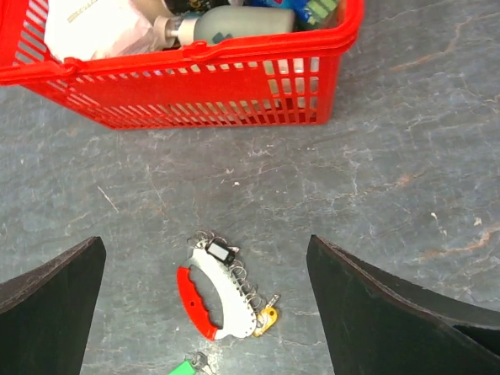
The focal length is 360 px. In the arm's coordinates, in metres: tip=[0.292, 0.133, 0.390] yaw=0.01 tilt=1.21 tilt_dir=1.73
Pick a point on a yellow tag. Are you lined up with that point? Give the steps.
Yellow tag: at (267, 316)
Where the gripper would land if it went straight down: (304, 292)
Gap right in the image ≈ -0.050 m
Gap up in the image ≈ -0.030 m
Image right, in the arm's axes = (cos(yaw), sin(yaw)) = (cos(0.01), sin(0.01)) = (1.000, 0.010)
Image up, in the arm's axes = (-sin(yaw), cos(yaw)) = (-0.010, 1.000)
Move = gap right × image right + gap up × image up = -0.050 × (1.000, 0.010) + (-0.030) × (-0.010, 1.000) = (-0.050, -0.030) m
Target = tip + move = (0.292, 0.133) + (-0.050, -0.030) = (0.242, 0.103) m
Distance to move = √((-0.050)² + (-0.030)²) = 0.058 m
Lined up (within 0.02 m)? 0.058 ≥ 0.02, so no
